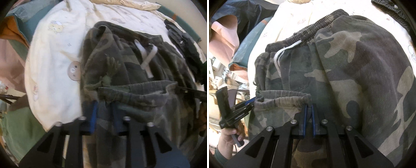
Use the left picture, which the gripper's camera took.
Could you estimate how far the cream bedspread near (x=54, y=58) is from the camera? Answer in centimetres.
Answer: Approximately 13.8 centimetres.
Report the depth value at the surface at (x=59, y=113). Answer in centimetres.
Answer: Approximately 11.6 centimetres.
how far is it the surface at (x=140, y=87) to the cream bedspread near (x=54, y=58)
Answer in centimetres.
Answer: Approximately 17.2 centimetres.
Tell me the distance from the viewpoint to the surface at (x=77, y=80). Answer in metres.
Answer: Approximately 0.153 metres.
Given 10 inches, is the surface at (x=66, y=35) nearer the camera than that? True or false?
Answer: True.
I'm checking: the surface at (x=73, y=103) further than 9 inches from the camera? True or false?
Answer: False.
